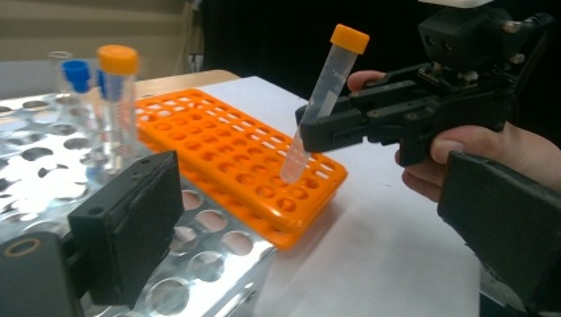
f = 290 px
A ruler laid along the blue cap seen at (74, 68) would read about 2.0 centimetres.
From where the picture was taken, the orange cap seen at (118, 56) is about 16.5 centimetres away.
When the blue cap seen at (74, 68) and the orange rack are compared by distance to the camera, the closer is the blue cap.
